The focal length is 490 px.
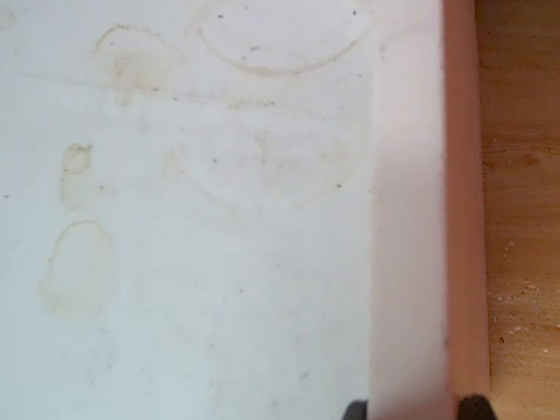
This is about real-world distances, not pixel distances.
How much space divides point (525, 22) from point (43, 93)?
1.052 ft

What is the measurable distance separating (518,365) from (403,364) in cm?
27.4

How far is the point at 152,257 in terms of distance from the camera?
142 millimetres

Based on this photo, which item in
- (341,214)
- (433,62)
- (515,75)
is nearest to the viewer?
(433,62)

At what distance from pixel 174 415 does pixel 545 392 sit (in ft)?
0.881

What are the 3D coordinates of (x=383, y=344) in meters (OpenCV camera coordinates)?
(0.019, 0.022, 0.088)

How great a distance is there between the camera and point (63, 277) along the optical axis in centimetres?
15.2

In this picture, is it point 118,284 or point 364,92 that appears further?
point 118,284

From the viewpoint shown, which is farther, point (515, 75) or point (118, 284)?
point (515, 75)

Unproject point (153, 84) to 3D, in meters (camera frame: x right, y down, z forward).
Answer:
(-0.033, -0.034, 0.151)

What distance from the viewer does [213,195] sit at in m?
0.137

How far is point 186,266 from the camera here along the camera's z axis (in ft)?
0.451

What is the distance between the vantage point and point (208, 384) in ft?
0.426

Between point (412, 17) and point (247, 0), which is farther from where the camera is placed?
point (247, 0)

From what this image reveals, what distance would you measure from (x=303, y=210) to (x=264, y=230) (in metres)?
0.011

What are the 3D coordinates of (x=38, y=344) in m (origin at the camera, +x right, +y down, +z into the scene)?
(-0.058, 0.031, 0.152)

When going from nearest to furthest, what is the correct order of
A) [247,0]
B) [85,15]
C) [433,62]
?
[433,62] < [247,0] < [85,15]

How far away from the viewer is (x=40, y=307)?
0.504 feet

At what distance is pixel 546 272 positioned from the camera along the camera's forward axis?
30.9 centimetres

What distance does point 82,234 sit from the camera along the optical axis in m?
0.152

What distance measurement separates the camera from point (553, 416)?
0.981 ft

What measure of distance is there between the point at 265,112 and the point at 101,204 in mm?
50

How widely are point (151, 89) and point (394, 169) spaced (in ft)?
0.280
